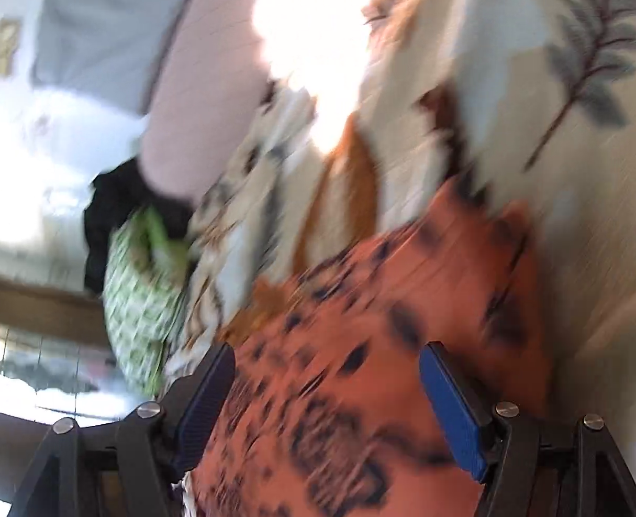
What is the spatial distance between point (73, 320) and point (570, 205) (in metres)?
1.552

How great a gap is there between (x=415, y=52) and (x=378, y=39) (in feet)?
0.197

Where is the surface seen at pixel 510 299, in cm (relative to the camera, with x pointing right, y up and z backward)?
(6.4, -1.4, -9.3)

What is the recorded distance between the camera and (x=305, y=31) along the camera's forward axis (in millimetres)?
312

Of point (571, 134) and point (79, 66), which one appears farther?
point (79, 66)

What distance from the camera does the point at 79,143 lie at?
2.244 feet

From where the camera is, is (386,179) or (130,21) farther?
(130,21)

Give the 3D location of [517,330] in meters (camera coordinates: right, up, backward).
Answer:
(0.065, -0.023, -0.089)

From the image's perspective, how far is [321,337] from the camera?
19.1cm

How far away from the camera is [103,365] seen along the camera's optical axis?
1.086 metres

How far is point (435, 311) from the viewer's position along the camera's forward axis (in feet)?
0.388

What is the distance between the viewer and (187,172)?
1.652 ft

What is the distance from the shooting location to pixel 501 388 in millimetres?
85

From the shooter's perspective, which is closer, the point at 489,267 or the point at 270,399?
the point at 489,267

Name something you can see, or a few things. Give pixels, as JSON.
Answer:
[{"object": "wood-framed window", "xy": [5, 360]}]

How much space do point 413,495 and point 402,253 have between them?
10.6 cm

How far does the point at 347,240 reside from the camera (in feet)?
0.731

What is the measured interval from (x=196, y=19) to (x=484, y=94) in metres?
0.423
